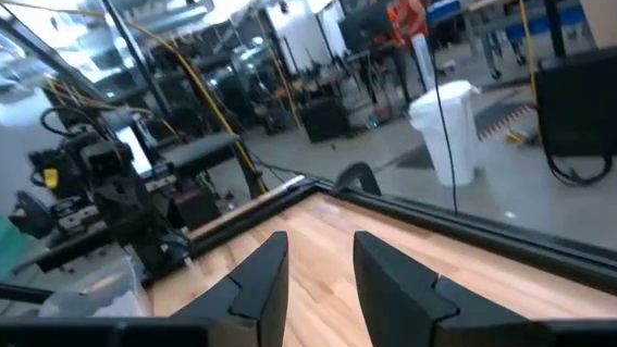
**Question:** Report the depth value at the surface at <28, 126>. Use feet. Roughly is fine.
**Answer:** 13 feet

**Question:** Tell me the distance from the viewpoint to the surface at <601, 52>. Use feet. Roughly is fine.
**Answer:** 7 feet

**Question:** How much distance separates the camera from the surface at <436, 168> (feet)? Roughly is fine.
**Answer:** 8 feet

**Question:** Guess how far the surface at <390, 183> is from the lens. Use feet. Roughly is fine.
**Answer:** 10 feet

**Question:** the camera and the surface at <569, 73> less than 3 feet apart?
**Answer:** nope

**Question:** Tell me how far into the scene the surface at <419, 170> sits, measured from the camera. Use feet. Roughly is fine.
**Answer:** 10 feet

